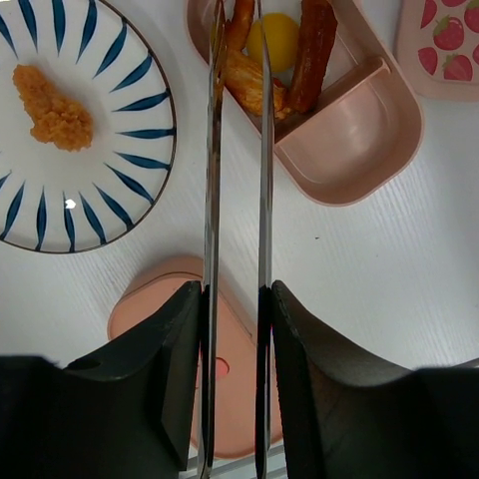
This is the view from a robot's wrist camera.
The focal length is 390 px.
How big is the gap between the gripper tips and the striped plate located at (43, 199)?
238 millimetres
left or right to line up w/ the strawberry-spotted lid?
Right
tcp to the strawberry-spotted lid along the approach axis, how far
214 millimetres
